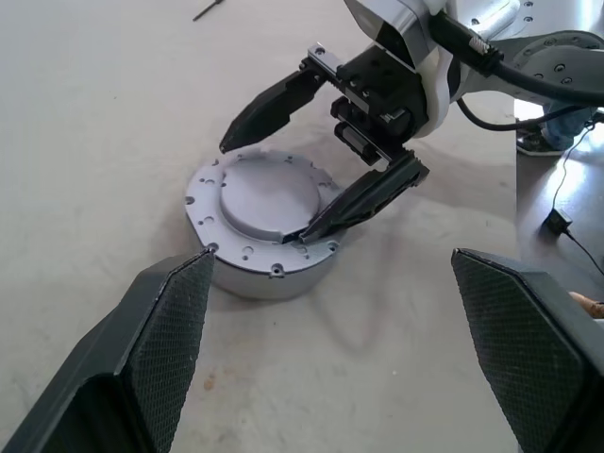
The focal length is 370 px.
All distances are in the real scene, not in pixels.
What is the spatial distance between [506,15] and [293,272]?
191mm

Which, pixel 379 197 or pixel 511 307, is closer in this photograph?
pixel 511 307

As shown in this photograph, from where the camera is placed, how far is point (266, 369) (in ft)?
0.59

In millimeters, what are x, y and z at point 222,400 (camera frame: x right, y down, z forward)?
(-37, 79, 169)

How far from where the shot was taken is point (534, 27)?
0.697 ft

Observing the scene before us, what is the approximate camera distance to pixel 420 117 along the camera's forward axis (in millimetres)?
203

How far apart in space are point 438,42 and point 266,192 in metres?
0.11

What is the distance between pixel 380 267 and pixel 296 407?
98mm

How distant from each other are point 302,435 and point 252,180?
5.27 inches

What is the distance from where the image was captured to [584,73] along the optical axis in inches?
8.01

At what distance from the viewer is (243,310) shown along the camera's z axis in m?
0.20

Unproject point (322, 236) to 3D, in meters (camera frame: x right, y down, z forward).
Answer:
(0.010, 0.004, 0.200)

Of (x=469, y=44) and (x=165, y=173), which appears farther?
(x=165, y=173)

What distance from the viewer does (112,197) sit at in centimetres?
24.9

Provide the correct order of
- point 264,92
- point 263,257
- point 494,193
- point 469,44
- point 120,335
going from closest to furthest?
point 120,335, point 469,44, point 263,257, point 264,92, point 494,193

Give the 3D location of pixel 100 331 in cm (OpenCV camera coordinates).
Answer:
(-3.5, 1.8, 6.3)

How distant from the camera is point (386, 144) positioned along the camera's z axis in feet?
0.69

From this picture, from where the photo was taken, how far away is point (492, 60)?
143mm

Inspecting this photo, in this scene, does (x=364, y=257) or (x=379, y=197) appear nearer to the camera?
(x=379, y=197)

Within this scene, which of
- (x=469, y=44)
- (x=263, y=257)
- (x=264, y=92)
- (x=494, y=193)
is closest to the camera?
(x=469, y=44)

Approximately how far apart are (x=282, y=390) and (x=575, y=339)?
0.459ft

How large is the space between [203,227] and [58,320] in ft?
0.29

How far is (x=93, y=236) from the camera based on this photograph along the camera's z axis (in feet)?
0.74
